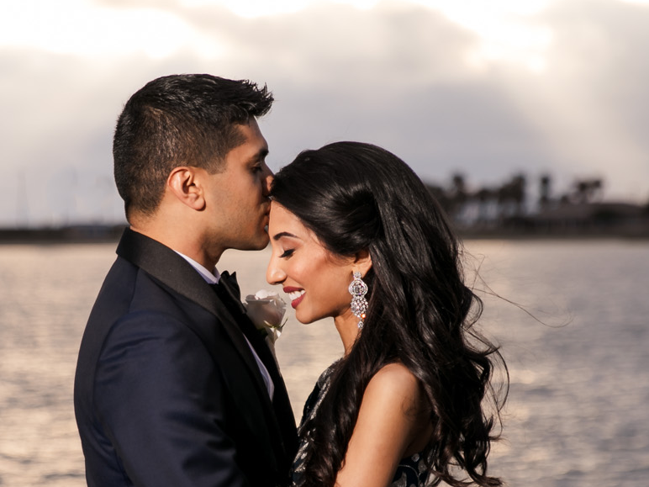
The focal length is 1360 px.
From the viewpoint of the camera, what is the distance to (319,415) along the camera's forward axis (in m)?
3.46

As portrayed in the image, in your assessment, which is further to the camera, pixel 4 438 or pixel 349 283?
pixel 4 438

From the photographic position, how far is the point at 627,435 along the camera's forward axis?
2469cm

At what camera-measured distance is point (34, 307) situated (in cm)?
7338

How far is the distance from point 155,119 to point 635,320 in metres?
58.6

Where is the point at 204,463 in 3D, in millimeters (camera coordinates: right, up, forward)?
(-264, -484, 2971)

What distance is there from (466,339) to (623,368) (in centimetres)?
3594

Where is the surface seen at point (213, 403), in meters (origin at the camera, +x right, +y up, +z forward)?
(-0.25, -0.37, 3.10)

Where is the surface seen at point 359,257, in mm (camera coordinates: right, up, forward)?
(91, -39, 3595)

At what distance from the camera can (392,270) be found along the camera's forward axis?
3509 millimetres

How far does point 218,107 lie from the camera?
134 inches

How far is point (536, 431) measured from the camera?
25129mm

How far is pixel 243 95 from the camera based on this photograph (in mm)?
3465

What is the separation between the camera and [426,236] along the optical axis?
3528 millimetres

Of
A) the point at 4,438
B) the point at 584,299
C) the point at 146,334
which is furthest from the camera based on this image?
the point at 584,299

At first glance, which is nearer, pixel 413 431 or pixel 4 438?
pixel 413 431

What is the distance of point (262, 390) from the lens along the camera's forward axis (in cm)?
339

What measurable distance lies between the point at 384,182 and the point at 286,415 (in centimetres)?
66

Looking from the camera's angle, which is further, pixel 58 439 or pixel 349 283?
pixel 58 439

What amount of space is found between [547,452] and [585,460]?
97cm

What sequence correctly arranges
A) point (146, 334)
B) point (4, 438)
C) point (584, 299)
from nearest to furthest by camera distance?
point (146, 334)
point (4, 438)
point (584, 299)

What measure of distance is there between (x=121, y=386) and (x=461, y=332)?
3.18ft

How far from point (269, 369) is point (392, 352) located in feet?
1.11
